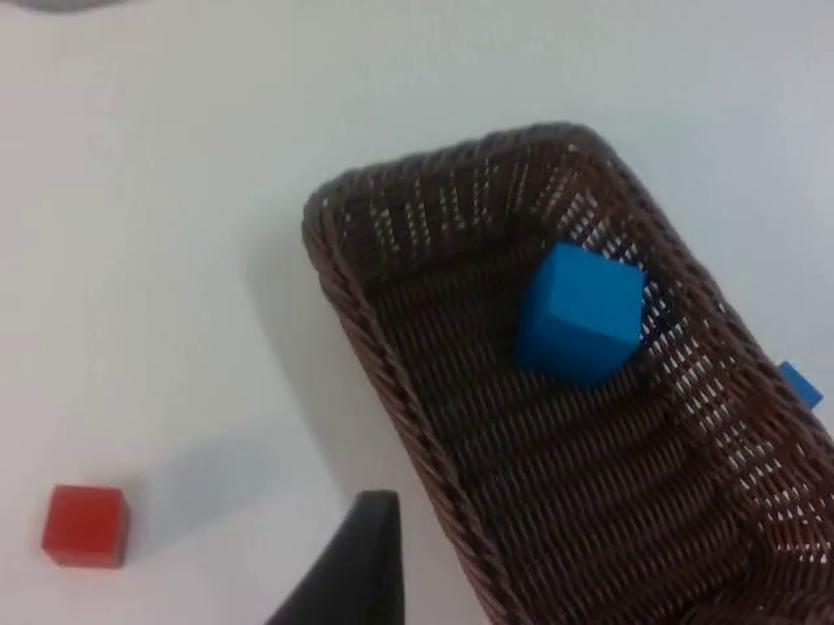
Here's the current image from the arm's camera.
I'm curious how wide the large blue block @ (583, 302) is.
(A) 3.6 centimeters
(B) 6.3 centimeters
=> B
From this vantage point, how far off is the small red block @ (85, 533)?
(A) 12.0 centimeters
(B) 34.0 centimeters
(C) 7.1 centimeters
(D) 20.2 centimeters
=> B
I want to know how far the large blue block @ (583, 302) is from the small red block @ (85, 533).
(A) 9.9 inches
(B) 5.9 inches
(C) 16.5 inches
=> A
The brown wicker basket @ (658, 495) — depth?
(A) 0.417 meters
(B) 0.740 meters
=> A
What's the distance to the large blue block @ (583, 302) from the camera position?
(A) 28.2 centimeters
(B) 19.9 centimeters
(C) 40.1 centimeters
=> C
